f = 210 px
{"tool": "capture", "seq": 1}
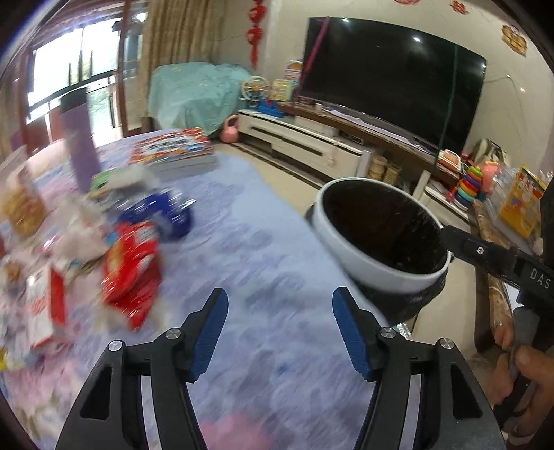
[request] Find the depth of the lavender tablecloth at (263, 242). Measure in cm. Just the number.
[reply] 19.2
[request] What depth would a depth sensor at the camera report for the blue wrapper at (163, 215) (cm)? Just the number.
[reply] 16.7
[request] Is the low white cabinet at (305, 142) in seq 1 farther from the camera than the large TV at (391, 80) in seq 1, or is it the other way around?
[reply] low white cabinet
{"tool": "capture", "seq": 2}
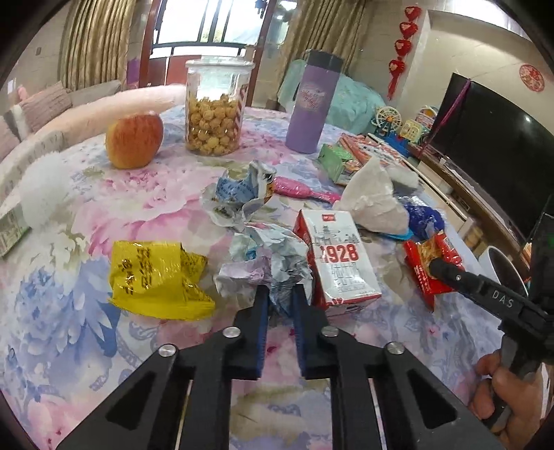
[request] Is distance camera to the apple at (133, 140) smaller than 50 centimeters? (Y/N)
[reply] Y.
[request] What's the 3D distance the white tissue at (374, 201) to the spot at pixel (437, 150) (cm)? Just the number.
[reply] 156.7
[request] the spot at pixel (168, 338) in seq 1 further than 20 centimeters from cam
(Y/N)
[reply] N.
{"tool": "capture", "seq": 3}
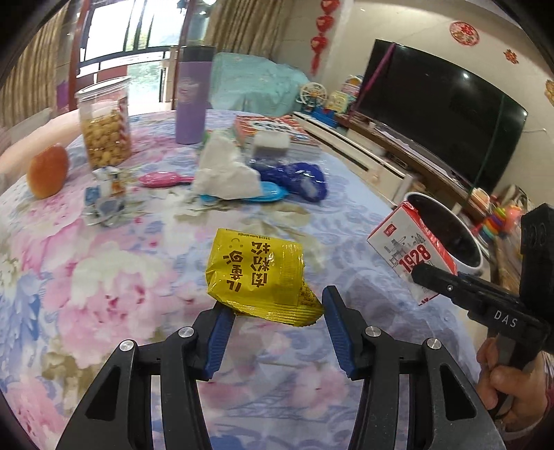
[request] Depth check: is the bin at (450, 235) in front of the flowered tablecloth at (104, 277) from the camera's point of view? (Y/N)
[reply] N.
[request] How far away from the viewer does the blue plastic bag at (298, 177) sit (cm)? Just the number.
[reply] 25.9
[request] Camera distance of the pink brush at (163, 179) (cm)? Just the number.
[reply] 24.7
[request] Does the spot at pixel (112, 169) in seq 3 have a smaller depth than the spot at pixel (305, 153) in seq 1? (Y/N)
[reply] Y.
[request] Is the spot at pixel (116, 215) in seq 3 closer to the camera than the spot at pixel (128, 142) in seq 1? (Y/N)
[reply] Y.
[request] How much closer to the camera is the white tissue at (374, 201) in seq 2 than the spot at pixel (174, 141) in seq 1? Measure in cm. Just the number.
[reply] 12.0
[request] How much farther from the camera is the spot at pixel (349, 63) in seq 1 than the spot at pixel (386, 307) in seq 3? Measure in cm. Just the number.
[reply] 81.3
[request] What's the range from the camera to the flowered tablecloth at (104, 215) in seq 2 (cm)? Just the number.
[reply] 17.0
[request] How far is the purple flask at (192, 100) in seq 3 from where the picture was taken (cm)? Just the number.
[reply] 29.7
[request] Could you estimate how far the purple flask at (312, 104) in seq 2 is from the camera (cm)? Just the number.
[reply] 30.2
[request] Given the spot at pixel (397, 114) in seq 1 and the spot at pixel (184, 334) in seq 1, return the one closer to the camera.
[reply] spot at pixel (184, 334) in seq 1
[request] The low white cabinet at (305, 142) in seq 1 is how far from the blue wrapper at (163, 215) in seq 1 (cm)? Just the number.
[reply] 135.9
